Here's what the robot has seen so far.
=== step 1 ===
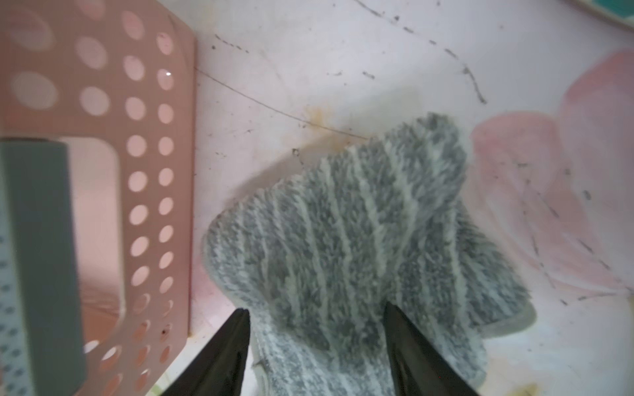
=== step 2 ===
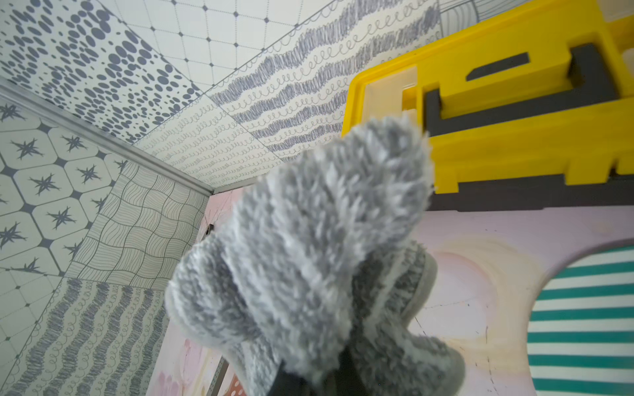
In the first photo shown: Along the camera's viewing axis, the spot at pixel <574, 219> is 0.102 m out.
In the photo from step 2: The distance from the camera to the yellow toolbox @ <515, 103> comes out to 0.195 m.
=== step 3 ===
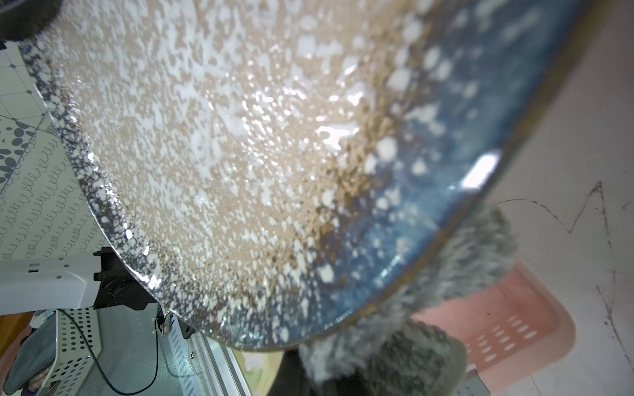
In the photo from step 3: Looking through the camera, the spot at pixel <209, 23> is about 0.074 m away.
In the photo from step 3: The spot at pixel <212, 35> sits 0.074 m from the camera.
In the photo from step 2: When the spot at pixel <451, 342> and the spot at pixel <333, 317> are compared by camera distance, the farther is the spot at pixel <451, 342>.
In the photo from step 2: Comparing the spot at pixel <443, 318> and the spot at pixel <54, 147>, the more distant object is the spot at pixel <54, 147>.
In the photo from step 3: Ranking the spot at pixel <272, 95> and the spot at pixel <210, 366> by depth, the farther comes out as the spot at pixel <210, 366>.
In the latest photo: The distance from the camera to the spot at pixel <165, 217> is 0.130 m.
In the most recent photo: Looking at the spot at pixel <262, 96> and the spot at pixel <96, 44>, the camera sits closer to the spot at pixel <262, 96>.
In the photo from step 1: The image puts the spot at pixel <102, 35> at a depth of 0.077 m.
